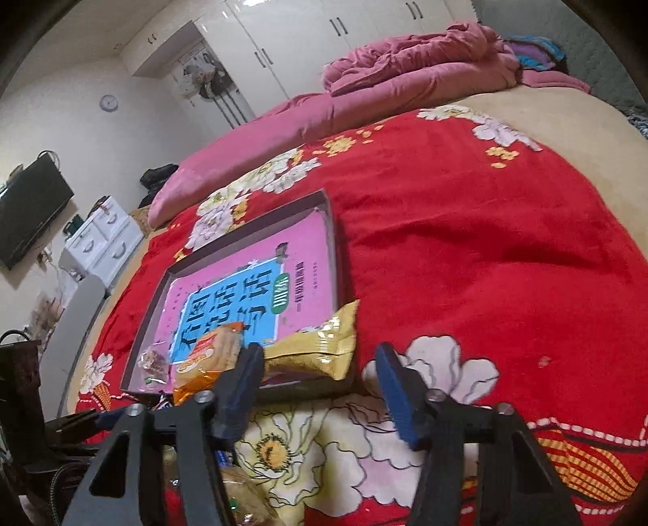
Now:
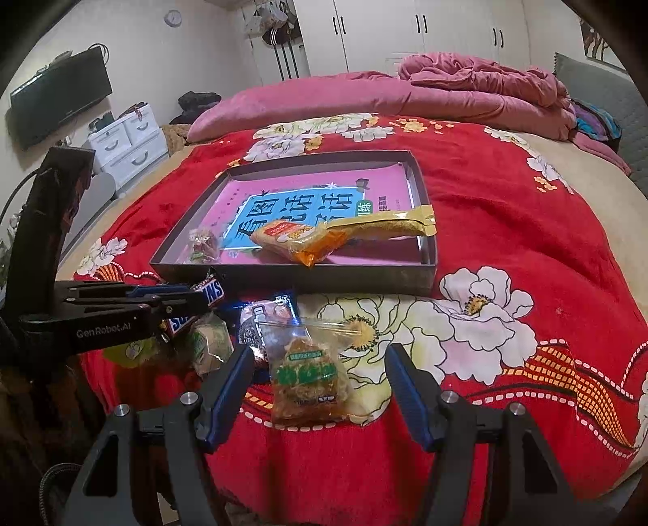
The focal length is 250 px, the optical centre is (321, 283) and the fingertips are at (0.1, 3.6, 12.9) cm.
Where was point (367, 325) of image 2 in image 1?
[280, 445]
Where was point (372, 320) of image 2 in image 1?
[285, 439]
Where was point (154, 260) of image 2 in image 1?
[123, 386]
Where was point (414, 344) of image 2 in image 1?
[326, 465]
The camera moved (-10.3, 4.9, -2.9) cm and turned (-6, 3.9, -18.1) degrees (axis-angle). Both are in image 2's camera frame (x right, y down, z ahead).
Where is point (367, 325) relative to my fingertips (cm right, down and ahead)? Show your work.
Match in image 1: (280, 445)
Lens distortion: too large to triangulate
Depth by eye: about 18.1 cm
Right of the camera = (x - centre x) * depth / focal length = (367 - 321) * 18.1 / 250 = 3.3 cm
Down from the camera = (y - centre y) * depth / focal length = (325 - 283) * 18.1 / 250 = 3.0 cm
Offset = (right, down, depth) - fingertips = (3.3, 3.0, 18.1) - (0.1, 3.6, 12.9) = (3.2, -0.6, 5.2) cm
Is that point where the fingertips would close? no
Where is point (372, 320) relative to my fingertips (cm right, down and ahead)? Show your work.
Match in image 1: (285, 439)
Lens distortion: too large to triangulate
Depth by eye: about 18.4 cm
Right of the camera: about 3.9 cm
Down from the camera: about 2.8 cm
Offset = (right, down, depth) - fingertips = (3.9, 2.8, 18.4) - (0.1, 3.6, 12.9) = (3.8, -0.8, 5.5) cm
Is that point where the fingertips would close? no
